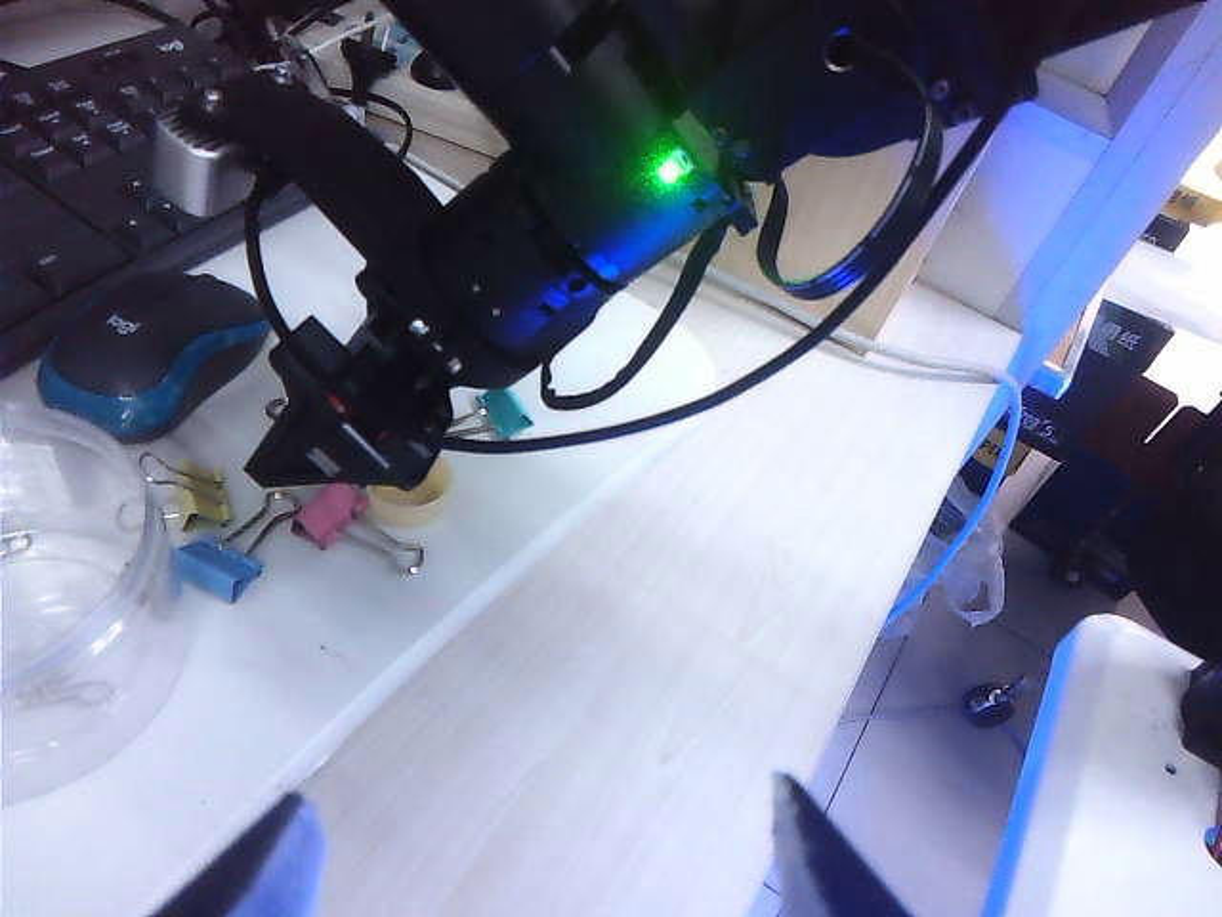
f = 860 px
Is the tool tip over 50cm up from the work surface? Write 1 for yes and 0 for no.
0
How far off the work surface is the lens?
34.5cm
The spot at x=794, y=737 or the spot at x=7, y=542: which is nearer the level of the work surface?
the spot at x=794, y=737
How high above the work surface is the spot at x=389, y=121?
2.7cm
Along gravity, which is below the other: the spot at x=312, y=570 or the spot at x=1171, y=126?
the spot at x=312, y=570
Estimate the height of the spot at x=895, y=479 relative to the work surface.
0.0cm
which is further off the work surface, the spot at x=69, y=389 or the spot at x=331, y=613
the spot at x=69, y=389
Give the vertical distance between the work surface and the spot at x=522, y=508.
5.9cm
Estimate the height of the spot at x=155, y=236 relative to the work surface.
8.4cm
